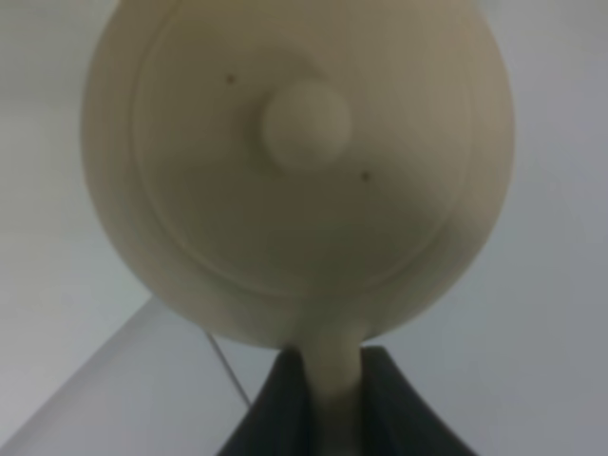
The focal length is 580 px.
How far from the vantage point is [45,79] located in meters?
0.20

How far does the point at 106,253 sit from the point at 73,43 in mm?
147

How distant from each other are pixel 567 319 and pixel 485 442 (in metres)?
0.09

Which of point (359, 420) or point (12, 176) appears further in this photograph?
point (12, 176)

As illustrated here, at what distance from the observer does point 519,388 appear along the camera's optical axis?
326 millimetres

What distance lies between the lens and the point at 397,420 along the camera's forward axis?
87 millimetres

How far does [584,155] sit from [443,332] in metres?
0.12

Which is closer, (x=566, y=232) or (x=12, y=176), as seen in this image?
(x=12, y=176)

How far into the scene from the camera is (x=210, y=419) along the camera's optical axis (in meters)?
0.36

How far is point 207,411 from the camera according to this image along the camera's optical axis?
36.4 cm

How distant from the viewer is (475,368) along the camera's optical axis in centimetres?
33.3

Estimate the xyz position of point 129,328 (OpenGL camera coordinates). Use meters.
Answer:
(-0.114, -0.064, -0.376)

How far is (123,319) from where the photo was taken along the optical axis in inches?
15.03

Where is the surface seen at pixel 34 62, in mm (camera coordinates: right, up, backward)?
(-91, 56, -195)

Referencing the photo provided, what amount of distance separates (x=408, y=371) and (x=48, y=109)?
24.1 centimetres

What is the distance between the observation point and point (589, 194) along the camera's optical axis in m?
0.30

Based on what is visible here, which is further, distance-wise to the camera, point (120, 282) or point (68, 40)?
point (120, 282)
